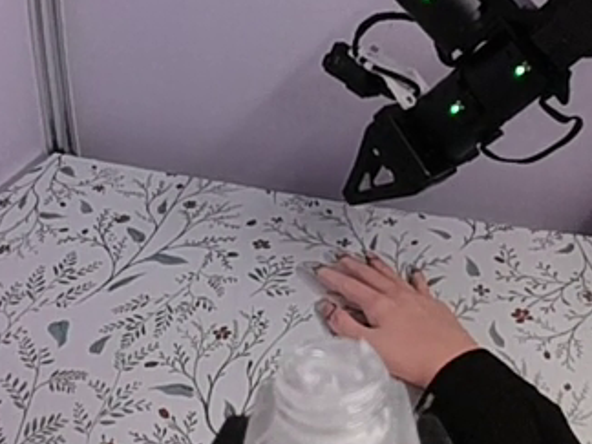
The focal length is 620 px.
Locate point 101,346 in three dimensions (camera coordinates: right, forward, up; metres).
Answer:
(-0.153, 0.474, -0.101)

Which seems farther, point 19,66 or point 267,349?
point 19,66

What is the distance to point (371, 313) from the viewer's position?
0.477 metres

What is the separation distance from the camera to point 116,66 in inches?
28.86

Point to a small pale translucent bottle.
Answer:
(331, 419)

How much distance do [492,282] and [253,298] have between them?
0.214m

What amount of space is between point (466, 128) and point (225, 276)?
0.249 metres

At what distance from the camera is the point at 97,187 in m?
0.680

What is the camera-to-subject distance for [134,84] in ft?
2.425

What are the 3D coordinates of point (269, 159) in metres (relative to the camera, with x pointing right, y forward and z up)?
(-0.032, 0.745, 0.074)

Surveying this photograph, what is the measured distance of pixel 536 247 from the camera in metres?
0.594

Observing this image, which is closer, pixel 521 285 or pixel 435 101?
pixel 435 101

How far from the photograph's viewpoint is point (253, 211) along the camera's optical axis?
64.8 cm

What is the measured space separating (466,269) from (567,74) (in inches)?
8.94

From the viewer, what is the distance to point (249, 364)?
1.527 ft

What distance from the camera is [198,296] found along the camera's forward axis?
0.531m

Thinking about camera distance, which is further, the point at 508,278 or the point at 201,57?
the point at 201,57

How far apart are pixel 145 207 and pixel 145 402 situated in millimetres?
271
